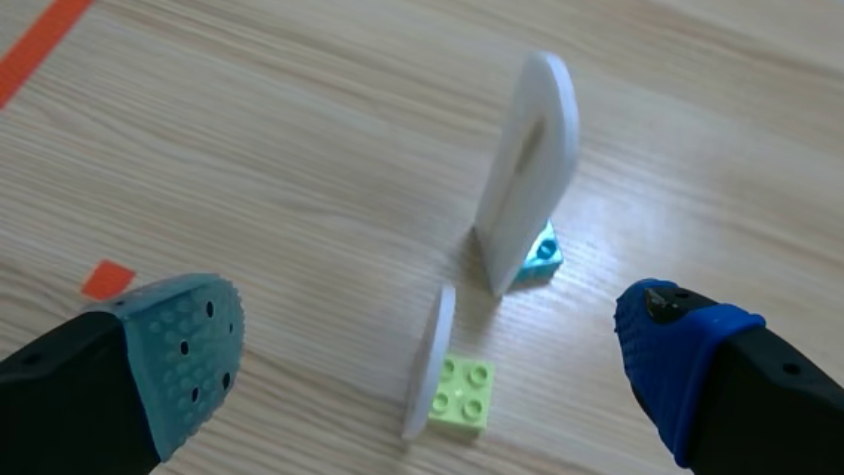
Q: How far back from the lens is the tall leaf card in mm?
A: About 252 millimetres.
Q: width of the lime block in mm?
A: About 29 millimetres.
